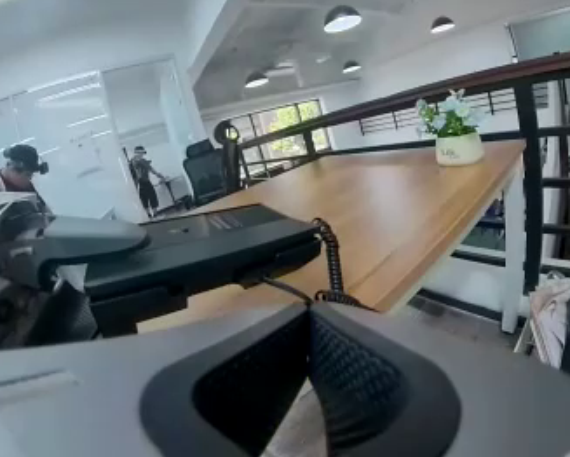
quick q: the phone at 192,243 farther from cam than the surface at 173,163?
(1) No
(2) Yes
(1)
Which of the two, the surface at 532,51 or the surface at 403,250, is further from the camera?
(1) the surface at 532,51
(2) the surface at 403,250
(1)
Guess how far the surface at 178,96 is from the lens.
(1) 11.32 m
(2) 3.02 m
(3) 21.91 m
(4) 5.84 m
(2)
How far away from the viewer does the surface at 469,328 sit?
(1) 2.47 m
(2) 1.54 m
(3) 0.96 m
(3)
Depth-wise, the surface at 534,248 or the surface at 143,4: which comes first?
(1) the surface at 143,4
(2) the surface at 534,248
(2)
